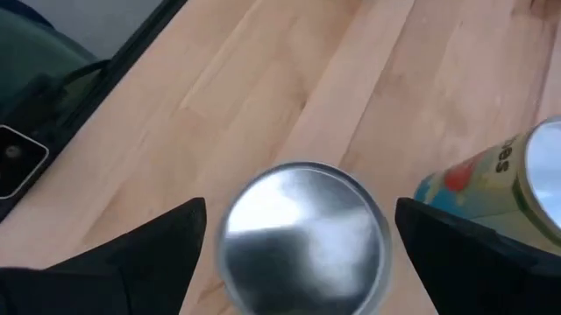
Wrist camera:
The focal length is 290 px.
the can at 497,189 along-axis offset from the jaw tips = 2.9cm
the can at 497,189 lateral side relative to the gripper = right
